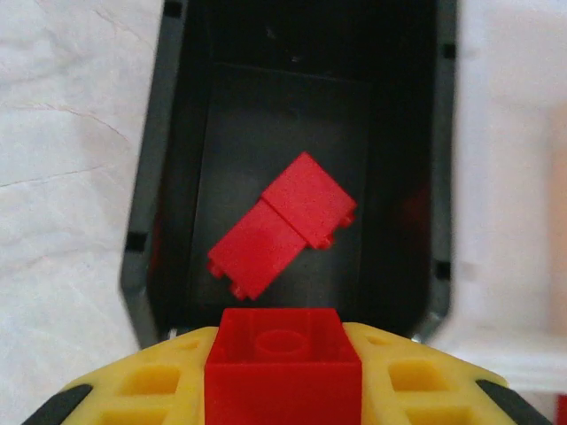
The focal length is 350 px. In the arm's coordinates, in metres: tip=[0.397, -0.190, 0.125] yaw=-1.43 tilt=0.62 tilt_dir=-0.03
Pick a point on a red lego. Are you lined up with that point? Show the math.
Red lego: at (282, 367)
Spot straight below the gripper: (281, 345)
Error right in the picture ~ -0.005 m
Error up in the picture ~ 0.004 m
Picture right, in the arm's axes = (cos(yaw), sin(yaw)) = (cos(-1.43), sin(-1.43)) = (0.140, -0.990)
Picture up, in the arm's axes = (-sin(yaw), cos(yaw)) = (0.990, 0.140)
Move = error right * picture right + error up * picture up = -0.005 * (0.140, -0.990) + 0.004 * (0.990, 0.140) = (0.003, 0.006) m
Goal = tip + move = (0.397, -0.190) + (0.003, 0.006) = (0.400, -0.184) m
Distance to move = sqrt(0.003**2 + 0.006**2) = 0.007 m
Lined up (within 0.02 m)? 0.007 < 0.02, so yes
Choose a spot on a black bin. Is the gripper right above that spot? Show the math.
Black bin: at (262, 81)
Spot straight below the gripper: (281, 345)
Error right in the picture ~ 0.001 m
Error up in the picture ~ 0.131 m
Picture right, in the arm's axes = (cos(yaw), sin(yaw)) = (cos(-1.43), sin(-1.43)) = (0.140, -0.990)
Picture up, in the arm's axes = (-sin(yaw), cos(yaw)) = (0.990, 0.140)
Move = error right * picture right + error up * picture up = 0.001 * (0.140, -0.990) + 0.131 * (0.990, 0.140) = (0.130, 0.017) m
Goal = tip + move = (0.397, -0.190) + (0.130, 0.017) = (0.527, -0.173) m
Distance to move = sqrt(0.130**2 + 0.017**2) = 0.131 m
Lined up (within 0.02 m)? 0.131 >= 0.02, so no
